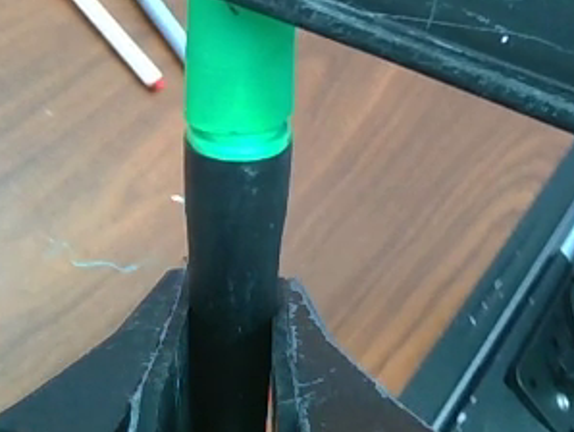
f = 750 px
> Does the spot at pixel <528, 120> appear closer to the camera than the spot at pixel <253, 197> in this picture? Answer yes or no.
No
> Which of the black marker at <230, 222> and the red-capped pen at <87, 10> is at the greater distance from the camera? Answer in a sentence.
The red-capped pen is more distant.
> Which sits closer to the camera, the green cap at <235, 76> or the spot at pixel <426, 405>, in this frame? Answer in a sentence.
I'd say the green cap at <235, 76>.
